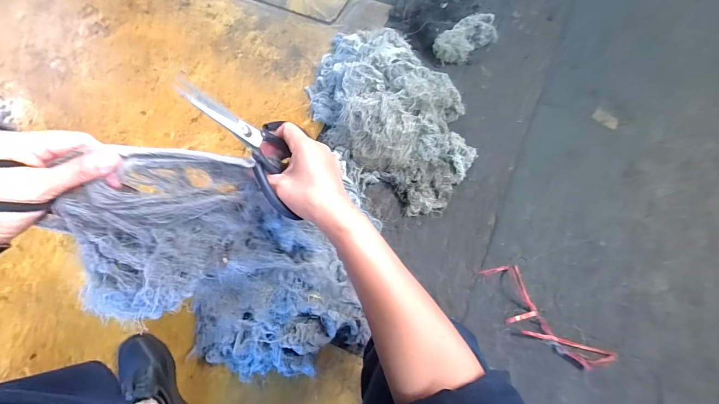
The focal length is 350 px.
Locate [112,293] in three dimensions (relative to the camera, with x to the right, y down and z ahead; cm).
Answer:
(-25.2, 9.4, 35.2)

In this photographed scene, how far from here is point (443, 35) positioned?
1185mm

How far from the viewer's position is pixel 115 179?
0.967 ft

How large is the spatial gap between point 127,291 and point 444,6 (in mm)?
1297

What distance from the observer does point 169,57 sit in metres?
1.176

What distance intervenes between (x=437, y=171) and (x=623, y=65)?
2.902 ft

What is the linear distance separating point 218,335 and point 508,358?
0.660 meters

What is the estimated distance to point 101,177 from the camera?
28.5 cm

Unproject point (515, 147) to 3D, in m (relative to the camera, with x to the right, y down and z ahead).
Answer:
(0.472, -0.166, 1.047)

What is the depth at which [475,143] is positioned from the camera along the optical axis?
42.09 inches

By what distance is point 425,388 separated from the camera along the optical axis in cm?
30.1

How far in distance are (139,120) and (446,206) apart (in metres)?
0.962

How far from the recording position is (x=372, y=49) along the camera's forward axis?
1.066 meters

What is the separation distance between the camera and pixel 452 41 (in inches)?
46.59

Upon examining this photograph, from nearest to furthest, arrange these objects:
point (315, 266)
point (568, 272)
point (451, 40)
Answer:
point (315, 266) → point (568, 272) → point (451, 40)

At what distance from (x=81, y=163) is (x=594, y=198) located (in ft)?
3.803

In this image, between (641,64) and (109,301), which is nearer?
(109,301)

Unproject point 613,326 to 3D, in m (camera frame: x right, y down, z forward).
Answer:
(0.605, 0.296, 0.824)

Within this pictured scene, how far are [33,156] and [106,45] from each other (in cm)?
122.2

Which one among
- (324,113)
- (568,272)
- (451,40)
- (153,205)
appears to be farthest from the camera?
(451,40)

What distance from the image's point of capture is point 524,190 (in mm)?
987

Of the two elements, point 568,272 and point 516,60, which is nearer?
point 568,272

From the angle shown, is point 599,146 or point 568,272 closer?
point 568,272
